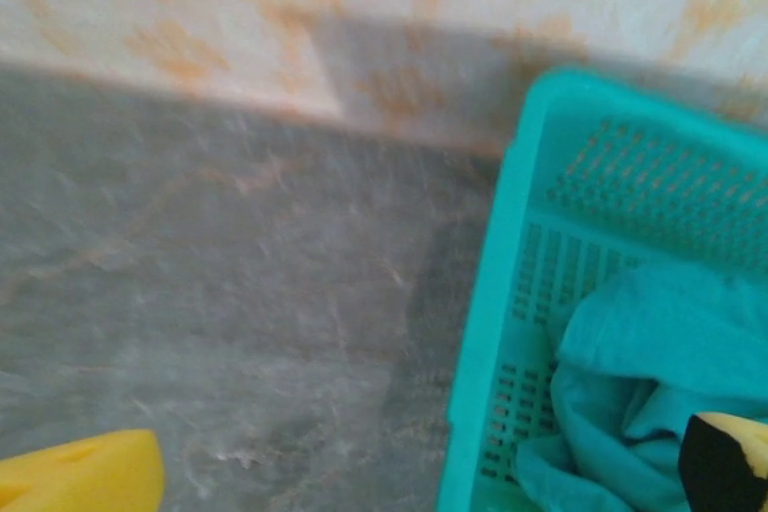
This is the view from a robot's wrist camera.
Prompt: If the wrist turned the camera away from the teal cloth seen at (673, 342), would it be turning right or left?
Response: Left

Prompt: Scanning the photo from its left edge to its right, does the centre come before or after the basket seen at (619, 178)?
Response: Before

